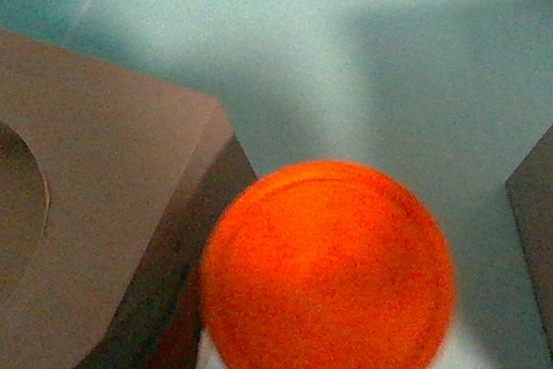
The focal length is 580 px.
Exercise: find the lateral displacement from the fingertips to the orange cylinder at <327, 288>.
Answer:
Left by 0.7cm
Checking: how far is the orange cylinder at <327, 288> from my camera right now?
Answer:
10.3cm
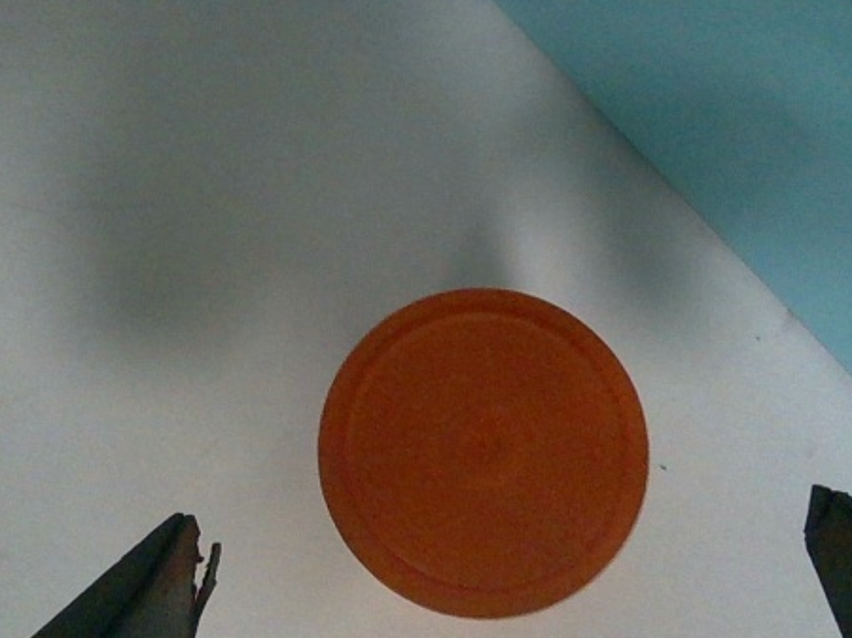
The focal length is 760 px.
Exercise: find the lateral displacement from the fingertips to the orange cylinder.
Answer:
Right by 0.2cm
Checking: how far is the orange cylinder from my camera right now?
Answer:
10.3cm
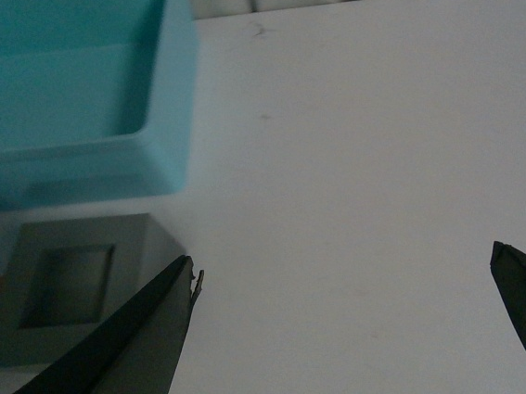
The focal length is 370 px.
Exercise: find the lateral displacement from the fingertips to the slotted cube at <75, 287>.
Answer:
Left by 15.7cm
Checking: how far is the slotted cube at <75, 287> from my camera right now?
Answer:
24.5cm
